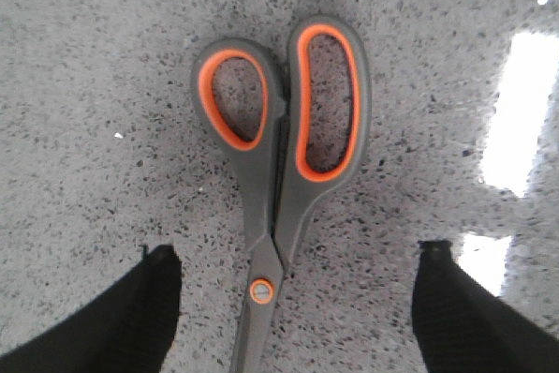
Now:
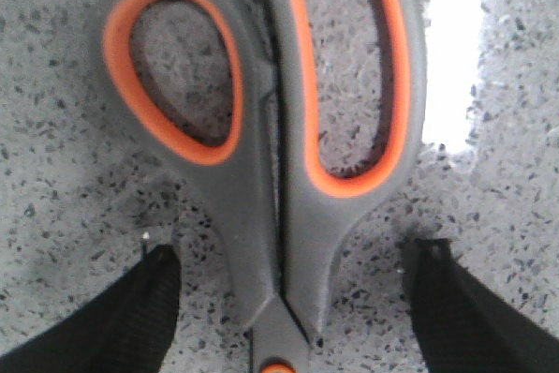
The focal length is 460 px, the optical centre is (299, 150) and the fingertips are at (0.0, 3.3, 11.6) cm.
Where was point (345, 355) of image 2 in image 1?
[306, 286]
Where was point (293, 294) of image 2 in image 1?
[278, 236]
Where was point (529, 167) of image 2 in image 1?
[432, 184]
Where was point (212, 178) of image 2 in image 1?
[242, 159]
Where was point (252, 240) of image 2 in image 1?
[259, 199]
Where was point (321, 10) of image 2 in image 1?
[319, 74]
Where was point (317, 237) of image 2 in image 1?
[296, 203]
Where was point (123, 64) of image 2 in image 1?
[206, 88]
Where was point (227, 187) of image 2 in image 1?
[250, 165]
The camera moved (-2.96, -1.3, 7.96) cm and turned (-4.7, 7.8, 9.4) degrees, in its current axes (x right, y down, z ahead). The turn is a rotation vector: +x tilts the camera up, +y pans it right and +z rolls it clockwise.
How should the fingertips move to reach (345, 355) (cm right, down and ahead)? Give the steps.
In image 1: (306, 286)
Lens distortion: small
Corrected for the turn = (306, 286) rotated by (4.7, -7.8, -9.4) degrees = (263, 249)
Disparity in y = 249 - 355 = -106 px
Pixels from centre = 249 - 150 = 99 px
Depth = (focal length * move down - pixels from centre * move ahead) / disparity = (460 * (-1.3) - 99 * 7.96) / (-106) = (-598 - 788.04) / (-106) = -1386.04 / (-106) = 13.1 cm
Right of the camera = (x - centre x) * depth / focal length = (345 - 299) * 13.1 / 460 = 1.3 cm
Down from the camera = (y - centre y) * depth / focal length = (355 - 150) * 13.1 / 460 = 5.8 cm
From the fingertips = (right, down, depth) - fingertips = (1.3, 5.8, 13.1) - (0.0, 3.3, 11.6) = (1.3, 2.5, 1.5) cm
Is that point where the fingertips would close? no
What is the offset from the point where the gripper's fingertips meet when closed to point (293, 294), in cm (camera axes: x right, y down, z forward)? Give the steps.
In image 1: (278, 236)
Lens distortion: small
Corrected for the turn = (278, 236) rotated by (4.7, -7.8, -9.4) degrees = (227, 206)
Disparity in y = 206 - 294 = -88 px
Pixels from centre = 206 - 150 = 56 px
Depth = (focal length * move down - pixels from centre * move ahead) / disparity = (460 * (-1.3) - 56 * 7.96) / (-88) = (-598 - 445.76) / (-88) = -1043.76 / (-88) = 11.9 cm
Right of the camera = (x - centre x) * depth / focal length = (293 - 299) * 11.9 / 460 = -0.2 cm
Down from the camera = (y - centre y) * depth / focal length = (294 - 150) * 11.9 / 460 = 3.7 cm
From the fingertips = (right, down, depth) - fingertips = (-0.2, 3.7, 11.9) - (0.0, 3.3, 11.6) = (-0.2, 0.4, 0.3) cm
Is that point where the fingertips would close? yes
